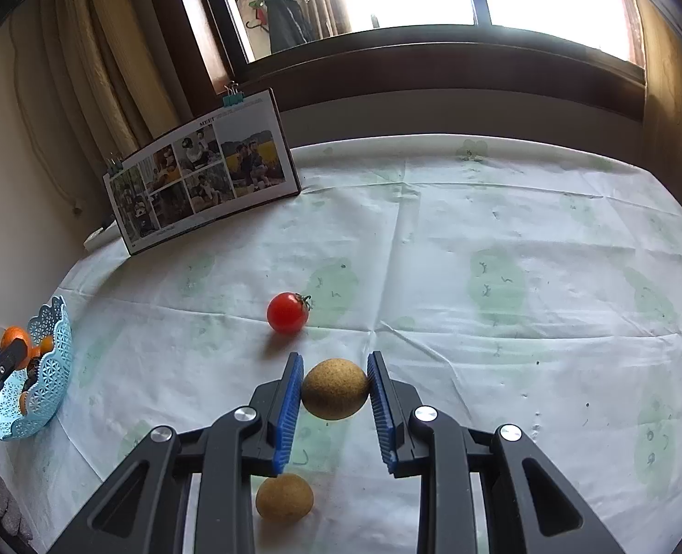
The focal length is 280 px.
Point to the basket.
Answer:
[48, 385]

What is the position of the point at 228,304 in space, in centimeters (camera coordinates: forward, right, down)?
(22.1, -9.3, 2.2)

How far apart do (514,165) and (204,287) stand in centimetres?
38.1

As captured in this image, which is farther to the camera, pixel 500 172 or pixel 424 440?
pixel 500 172

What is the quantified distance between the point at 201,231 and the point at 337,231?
20.0cm

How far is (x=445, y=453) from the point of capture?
58 millimetres

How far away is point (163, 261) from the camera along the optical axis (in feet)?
1.026

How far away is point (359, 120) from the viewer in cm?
59.8

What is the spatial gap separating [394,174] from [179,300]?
272mm

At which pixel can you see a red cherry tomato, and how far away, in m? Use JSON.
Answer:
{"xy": [287, 312], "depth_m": 0.177}

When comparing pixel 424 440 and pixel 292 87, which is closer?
pixel 424 440

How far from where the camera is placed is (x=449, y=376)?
13.8 cm

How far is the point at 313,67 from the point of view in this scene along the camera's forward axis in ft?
1.764

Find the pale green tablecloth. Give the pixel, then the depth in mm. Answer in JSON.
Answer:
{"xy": [499, 270], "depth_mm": 182}

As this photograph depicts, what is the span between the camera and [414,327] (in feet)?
0.549

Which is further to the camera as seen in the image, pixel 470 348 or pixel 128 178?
pixel 128 178

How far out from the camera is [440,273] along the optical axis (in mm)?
194

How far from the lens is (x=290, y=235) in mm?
273

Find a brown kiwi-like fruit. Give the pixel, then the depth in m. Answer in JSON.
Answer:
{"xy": [334, 388], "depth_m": 0.106}

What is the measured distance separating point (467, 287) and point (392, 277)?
0.054 metres

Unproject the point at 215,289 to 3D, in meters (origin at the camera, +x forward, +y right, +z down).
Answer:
(0.240, -0.114, 0.011)
